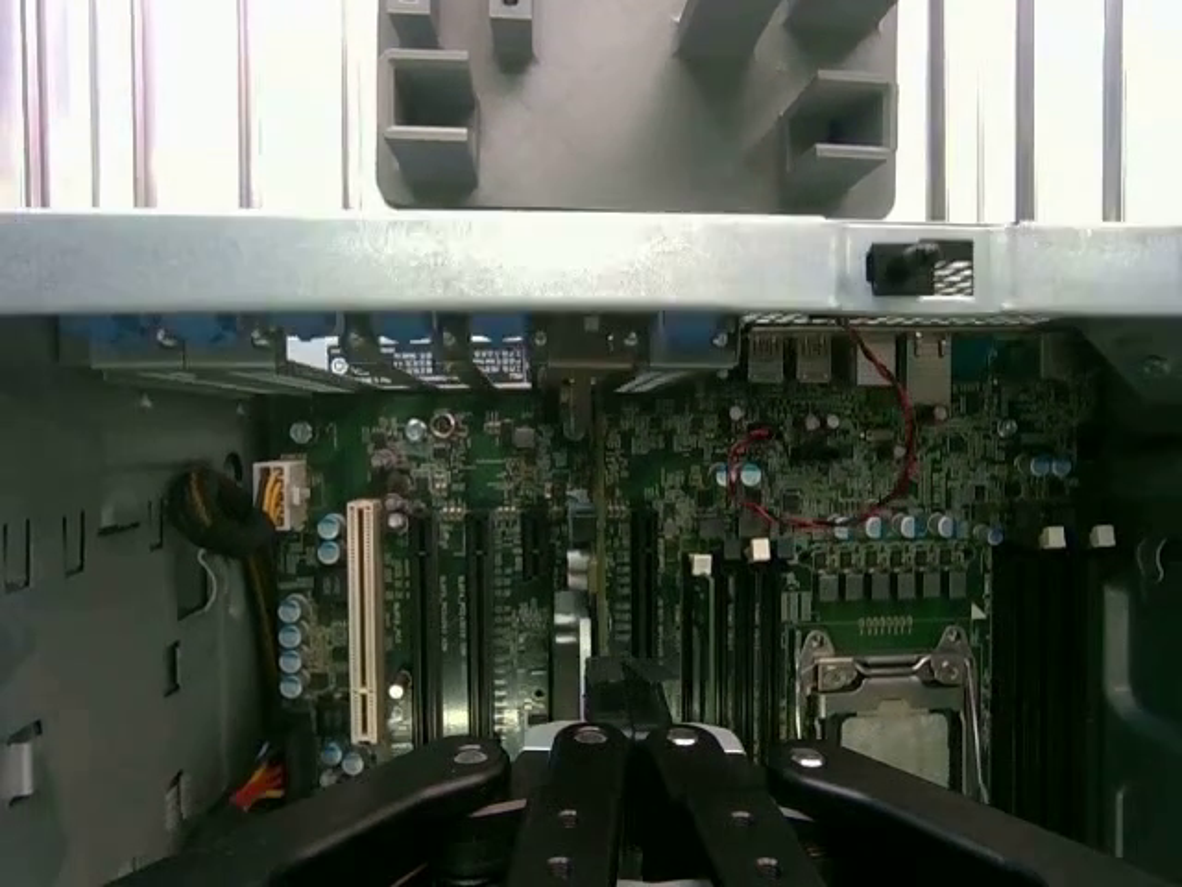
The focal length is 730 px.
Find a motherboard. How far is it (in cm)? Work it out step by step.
Location: (778, 534)
Endpoints: (280, 558), (993, 565)
Apparent span = sqrt((993 - 280)^2 + (565 - 558)^2) = 713 px
Physical span ≈ 27.4 cm
Distance = focal length * physical span / apparent span = 730 * 27.4 / 713 = 28.1 cm
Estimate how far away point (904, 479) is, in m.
0.279
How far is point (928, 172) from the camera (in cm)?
30.3
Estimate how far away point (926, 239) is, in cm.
12.8
